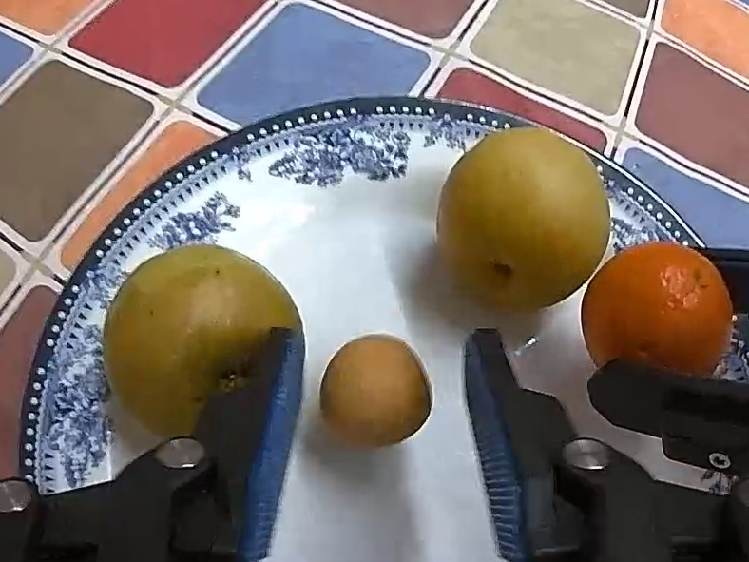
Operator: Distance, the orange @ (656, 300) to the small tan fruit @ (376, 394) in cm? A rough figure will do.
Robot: About 7 cm apart.
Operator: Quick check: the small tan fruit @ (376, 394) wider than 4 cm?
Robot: No.
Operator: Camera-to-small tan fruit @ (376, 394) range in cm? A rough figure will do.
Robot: It's about 12 cm away.
